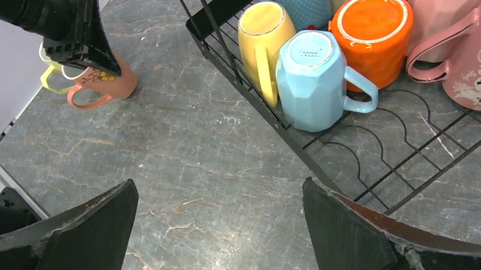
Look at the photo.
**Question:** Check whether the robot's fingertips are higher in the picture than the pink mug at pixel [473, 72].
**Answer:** no

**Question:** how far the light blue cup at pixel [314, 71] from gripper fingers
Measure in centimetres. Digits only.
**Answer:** 19.6

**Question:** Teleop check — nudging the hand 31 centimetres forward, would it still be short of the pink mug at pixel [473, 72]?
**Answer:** no

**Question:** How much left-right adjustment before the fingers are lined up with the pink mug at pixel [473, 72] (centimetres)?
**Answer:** 25.3 to the right

